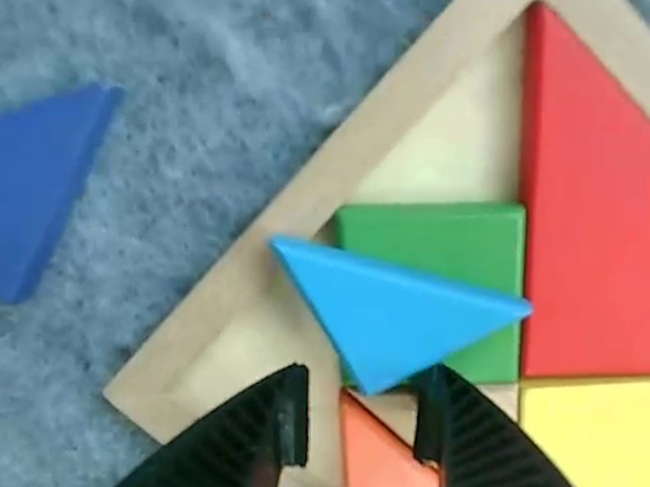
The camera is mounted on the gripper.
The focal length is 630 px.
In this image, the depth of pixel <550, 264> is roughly 0.12 m.
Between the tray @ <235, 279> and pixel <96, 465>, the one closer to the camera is the tray @ <235, 279>.
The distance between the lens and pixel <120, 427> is 0.14 m.
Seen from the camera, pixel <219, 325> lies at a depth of 0.12 m.
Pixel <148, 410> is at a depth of 0.13 m.
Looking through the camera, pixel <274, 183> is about 0.12 m away.
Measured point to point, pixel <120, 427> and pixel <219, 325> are 0.04 m apart.
